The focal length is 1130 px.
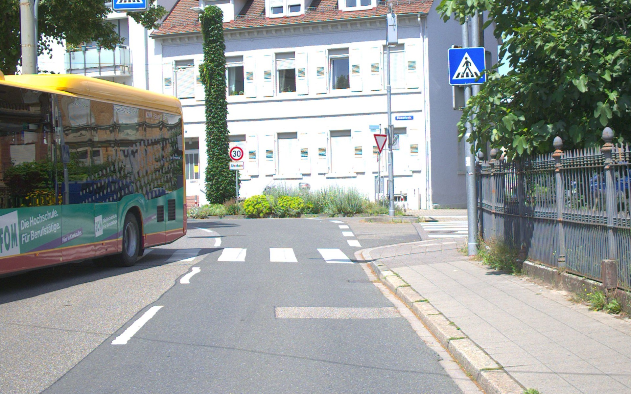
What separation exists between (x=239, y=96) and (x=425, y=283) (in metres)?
37.6

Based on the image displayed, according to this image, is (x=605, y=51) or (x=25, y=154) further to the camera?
(x=25, y=154)

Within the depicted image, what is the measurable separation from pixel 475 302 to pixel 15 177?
679cm

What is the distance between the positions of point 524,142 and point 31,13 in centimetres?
1996

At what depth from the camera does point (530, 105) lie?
15155 millimetres

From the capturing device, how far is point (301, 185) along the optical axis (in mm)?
44616

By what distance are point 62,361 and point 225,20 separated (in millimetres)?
38146

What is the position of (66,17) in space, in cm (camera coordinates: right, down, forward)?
(-652, -460, 2973)

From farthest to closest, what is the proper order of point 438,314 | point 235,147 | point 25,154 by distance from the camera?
1. point 235,147
2. point 25,154
3. point 438,314

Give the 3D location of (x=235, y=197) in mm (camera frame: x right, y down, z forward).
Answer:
(-3218, 203, 46497)

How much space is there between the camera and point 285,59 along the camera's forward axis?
5096 cm

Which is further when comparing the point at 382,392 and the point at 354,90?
the point at 354,90

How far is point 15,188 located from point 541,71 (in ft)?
23.8

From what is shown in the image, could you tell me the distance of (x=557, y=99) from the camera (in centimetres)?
1373

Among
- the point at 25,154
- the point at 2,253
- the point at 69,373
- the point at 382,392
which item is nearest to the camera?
the point at 382,392

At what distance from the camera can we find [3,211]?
14392 mm

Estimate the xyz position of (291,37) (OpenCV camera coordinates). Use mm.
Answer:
(-975, -6967, 50782)

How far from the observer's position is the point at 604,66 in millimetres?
13040

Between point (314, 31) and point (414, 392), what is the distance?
43140mm

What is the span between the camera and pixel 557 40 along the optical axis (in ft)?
43.2

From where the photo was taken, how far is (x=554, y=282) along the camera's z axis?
1341 centimetres

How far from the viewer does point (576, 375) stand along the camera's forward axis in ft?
26.1

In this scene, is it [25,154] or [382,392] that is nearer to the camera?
[382,392]
